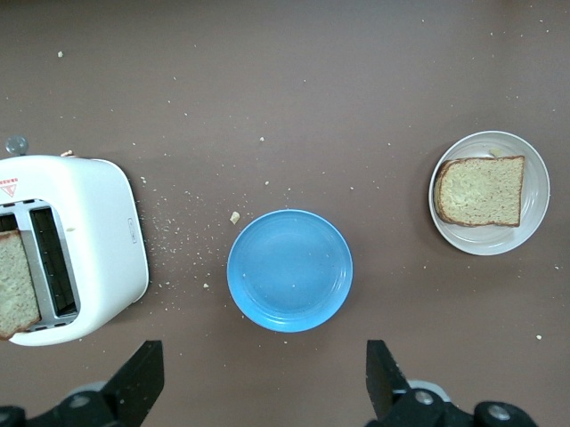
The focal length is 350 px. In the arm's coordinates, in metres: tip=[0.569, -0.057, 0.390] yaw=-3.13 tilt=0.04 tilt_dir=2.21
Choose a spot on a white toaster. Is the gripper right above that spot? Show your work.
White toaster: pixel (69, 205)
Spot straight below the gripper: (275, 227)
Gap right in the image ≈ -0.228 m
Gap up in the image ≈ 0.053 m
Image right, in the arm's axes = (cos(yaw), sin(yaw)) = (cos(-3.13), sin(-3.13)) = (-1.000, -0.012)
Image up, in the arm's axes = (-sin(yaw), cos(yaw)) = (0.012, -1.000)
Move = gap right * image right + gap up * image up = -0.228 * (-1.000, -0.012) + 0.053 * (0.012, -1.000) = (0.229, -0.050) m
Target = tip + move = (0.569, -0.057) + (0.229, -0.050) = (0.798, -0.107) m
Distance to move = sqrt(0.229^2 + (-0.050)^2) = 0.234 m
Lined up (within 0.02 m)? 0.234 >= 0.02, so no
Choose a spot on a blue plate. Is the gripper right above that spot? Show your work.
Blue plate: pixel (289, 262)
Spot straight below the gripper: (275, 227)
Gap right in the image ≈ 0.021 m
Gap up in the image ≈ -0.059 m
Image right, in the arm's axes = (cos(yaw), sin(yaw)) = (cos(-3.13), sin(-3.13)) = (-1.000, -0.012)
Image up, in the arm's axes = (-sin(yaw), cos(yaw)) = (0.012, -1.000)
Move = gap right * image right + gap up * image up = 0.021 * (-1.000, -0.012) + (-0.059) * (0.012, -1.000) = (-0.022, 0.059) m
Target = tip + move = (0.569, -0.057) + (-0.022, 0.059) = (0.547, 0.002) m
Distance to move = sqrt((-0.022)^2 + 0.059^2) = 0.063 m
Lined up (within 0.02 m)? 0.063 >= 0.02, so no
